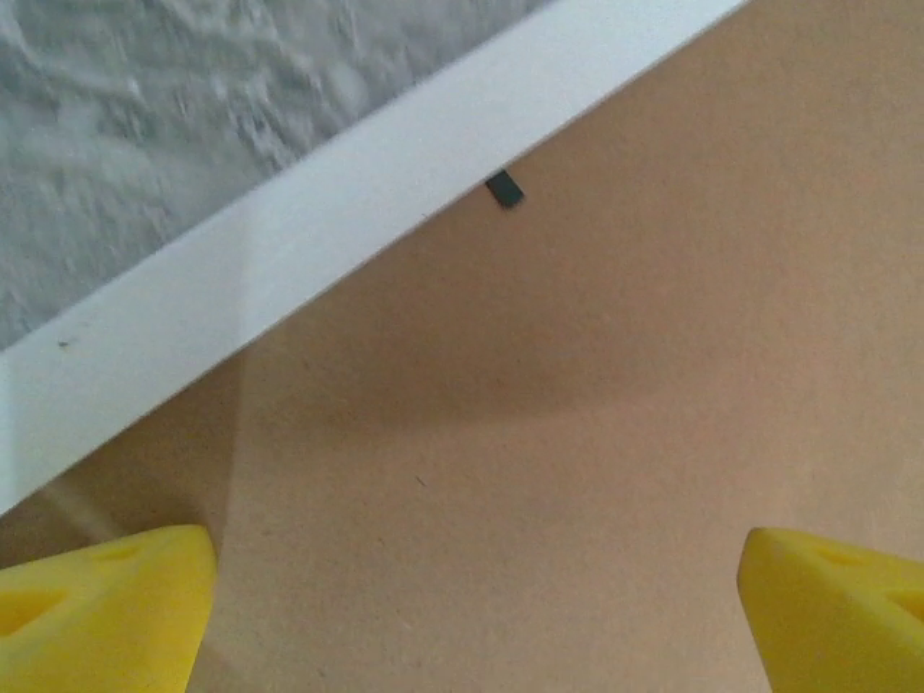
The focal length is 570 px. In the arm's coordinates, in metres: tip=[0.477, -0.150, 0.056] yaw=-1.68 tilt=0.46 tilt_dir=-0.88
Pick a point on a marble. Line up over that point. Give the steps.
Marble: at (149, 109)
Where the gripper would land: (430, 493)
Gap right in the image ≈ -0.050 m
Gap up in the image ≈ 0.077 m
Image right, in the arm's axes = (cos(yaw), sin(yaw)) = (cos(-1.68), sin(-1.68)) = (-0.109, -0.994)
Image up, in the arm's axes = (-sin(yaw), cos(yaw)) = (0.994, -0.109)
Move = gap right × image right + gap up × image up = -0.050 × (-0.109, -0.994) + 0.077 × (0.994, -0.109) = (0.082, 0.041) m
Target = tip + move = (0.477, -0.150) + (0.082, 0.041) = (0.559, -0.109) m
Distance to move = √(0.082² + 0.041²) = 0.092 m
Already lined up (within 0.02 m)? 0.092 ≥ 0.02, so no
